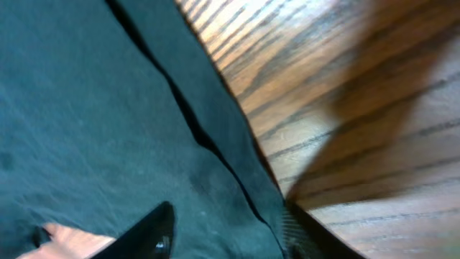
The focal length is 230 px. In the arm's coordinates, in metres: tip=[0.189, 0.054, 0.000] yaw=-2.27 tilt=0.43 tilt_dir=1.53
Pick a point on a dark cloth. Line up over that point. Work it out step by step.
Dark cloth: pixel (125, 135)
Where the gripper would land: (236, 193)
Error right in the image ≈ -0.056 m
Error up in the image ≈ 0.014 m
Image right, in the arm's axes = (cos(yaw), sin(yaw)) = (cos(-2.27), sin(-2.27)) = (-0.644, -0.765)
Image up, in the arm's axes = (-sin(yaw), cos(yaw)) = (0.765, -0.644)
Move = error right · image right + error up · image up = -0.056 · (-0.644, -0.765) + 0.014 · (0.765, -0.644) = (0.047, 0.034) m
Goal = tip + move = (0.189, 0.054) + (0.047, 0.034) = (0.236, 0.088) m
Length of the move = √(0.047² + 0.034²) = 0.058 m
Already lined up (within 0.02 m)? 0.058 ≥ 0.02, so no
